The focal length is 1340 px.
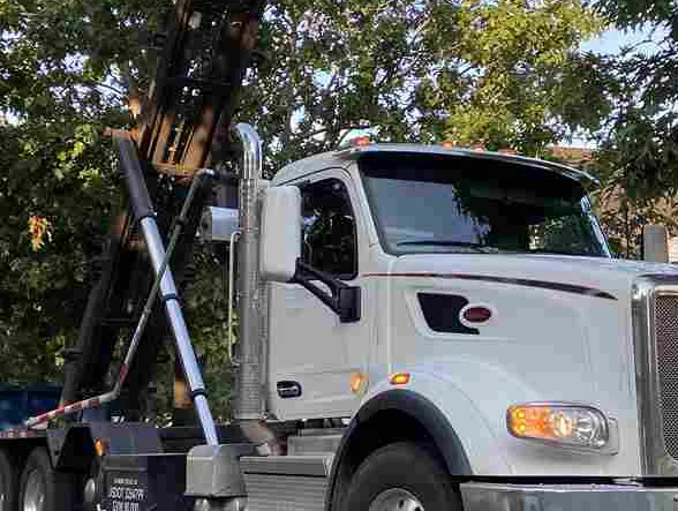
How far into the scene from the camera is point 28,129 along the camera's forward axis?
1661 centimetres

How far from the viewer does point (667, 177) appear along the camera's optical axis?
13.3 m

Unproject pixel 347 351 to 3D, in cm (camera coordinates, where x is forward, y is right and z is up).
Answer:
(796, 5, -57)

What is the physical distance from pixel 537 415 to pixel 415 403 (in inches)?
28.4

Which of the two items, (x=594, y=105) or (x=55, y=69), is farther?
(x=55, y=69)

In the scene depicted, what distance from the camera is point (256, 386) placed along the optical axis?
28.5 feet

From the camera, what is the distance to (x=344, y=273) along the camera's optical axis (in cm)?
809

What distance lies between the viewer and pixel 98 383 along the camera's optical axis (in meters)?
12.8

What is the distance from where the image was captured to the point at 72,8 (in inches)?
625

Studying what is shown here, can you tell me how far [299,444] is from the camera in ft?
27.5

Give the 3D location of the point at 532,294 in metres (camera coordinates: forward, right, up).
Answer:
(7.12, 1.03, -0.21)

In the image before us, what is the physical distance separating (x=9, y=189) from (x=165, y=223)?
18.7 ft

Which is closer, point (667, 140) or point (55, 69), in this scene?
point (667, 140)

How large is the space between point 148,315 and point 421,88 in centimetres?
798

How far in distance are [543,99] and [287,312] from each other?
324 inches

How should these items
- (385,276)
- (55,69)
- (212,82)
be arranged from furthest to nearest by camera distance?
(55,69)
(212,82)
(385,276)

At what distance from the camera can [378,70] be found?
1799 cm

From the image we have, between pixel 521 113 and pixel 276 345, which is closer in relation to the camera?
pixel 276 345

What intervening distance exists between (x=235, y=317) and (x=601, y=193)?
558cm

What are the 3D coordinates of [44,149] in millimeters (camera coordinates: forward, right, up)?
(16601, -3648, 1314)

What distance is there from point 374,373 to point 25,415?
8.47 metres

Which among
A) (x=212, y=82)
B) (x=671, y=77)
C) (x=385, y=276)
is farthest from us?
(x=671, y=77)

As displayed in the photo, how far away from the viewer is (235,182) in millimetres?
9489
